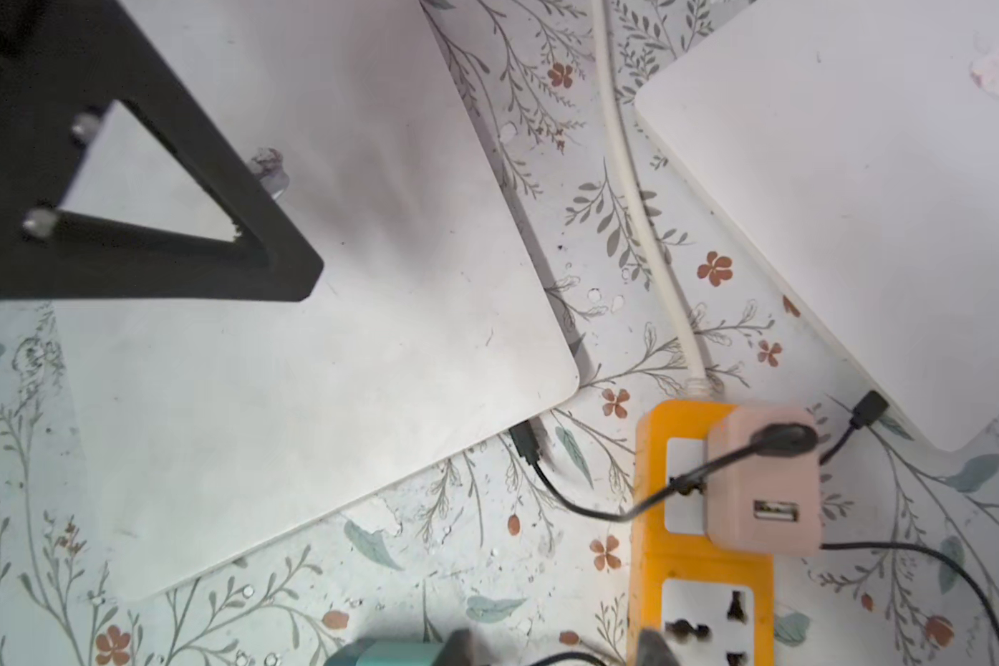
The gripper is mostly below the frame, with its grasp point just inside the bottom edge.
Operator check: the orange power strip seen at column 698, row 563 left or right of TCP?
Right.
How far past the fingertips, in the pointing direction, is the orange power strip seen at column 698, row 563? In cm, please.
7.2 cm.
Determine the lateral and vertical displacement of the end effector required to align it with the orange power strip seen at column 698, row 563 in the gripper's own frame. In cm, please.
Right 5.3 cm, down 4.7 cm.
